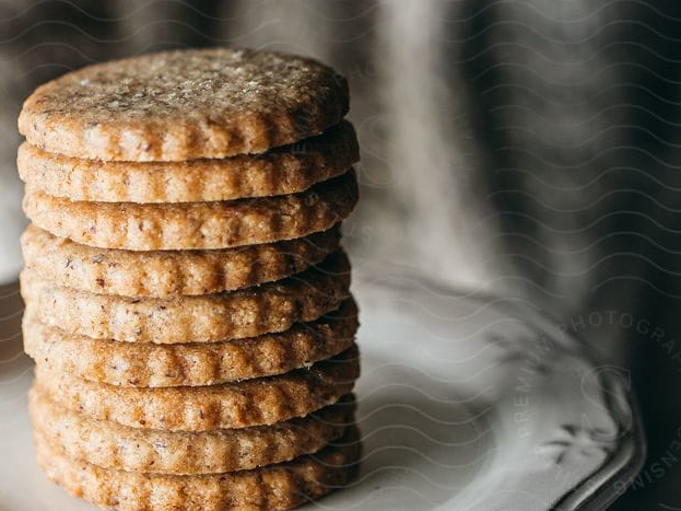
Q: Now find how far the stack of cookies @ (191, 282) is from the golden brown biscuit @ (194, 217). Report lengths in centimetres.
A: 1.3 cm
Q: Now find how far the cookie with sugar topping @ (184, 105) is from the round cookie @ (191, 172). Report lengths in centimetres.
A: 1.7 cm
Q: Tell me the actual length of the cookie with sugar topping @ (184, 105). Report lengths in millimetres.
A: 62 mm
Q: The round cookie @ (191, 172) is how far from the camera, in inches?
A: 14.2 in
